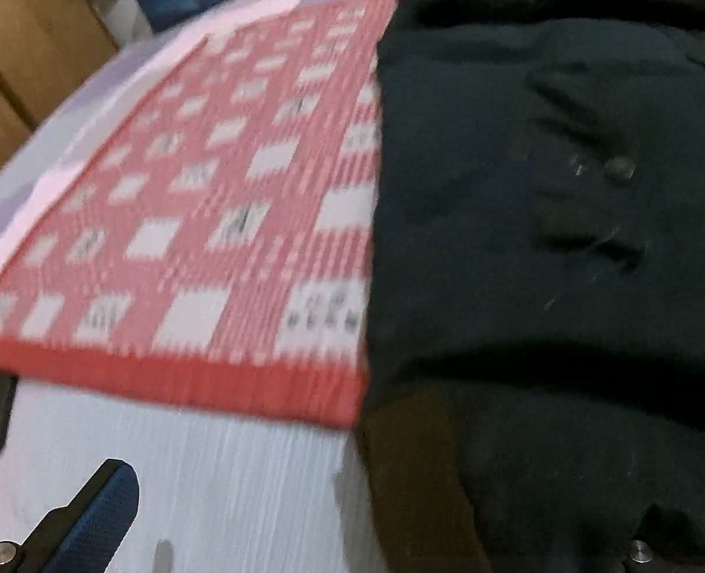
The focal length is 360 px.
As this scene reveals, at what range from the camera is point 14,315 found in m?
0.208

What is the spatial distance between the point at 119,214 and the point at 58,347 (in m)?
0.122

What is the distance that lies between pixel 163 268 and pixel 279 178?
0.095 m

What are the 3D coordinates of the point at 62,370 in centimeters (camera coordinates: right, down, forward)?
(-18.2, 4.8, 17.2)

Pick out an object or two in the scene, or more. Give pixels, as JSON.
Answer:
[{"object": "coat", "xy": [553, 228]}]

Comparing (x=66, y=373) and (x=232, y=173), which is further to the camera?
(x=232, y=173)

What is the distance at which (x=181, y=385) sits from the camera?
155 mm

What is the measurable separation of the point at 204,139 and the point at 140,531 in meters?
0.301

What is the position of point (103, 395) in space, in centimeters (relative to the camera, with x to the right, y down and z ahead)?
(-13.6, 5.6, 15.9)

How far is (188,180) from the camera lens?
0.256 m

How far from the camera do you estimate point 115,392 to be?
158mm

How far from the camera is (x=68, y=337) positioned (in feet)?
0.611

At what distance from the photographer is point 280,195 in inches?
8.70

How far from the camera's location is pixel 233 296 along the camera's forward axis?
18.0 cm

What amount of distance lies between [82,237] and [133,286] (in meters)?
0.112

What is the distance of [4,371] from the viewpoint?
17.7cm

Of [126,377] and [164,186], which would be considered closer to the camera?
[126,377]
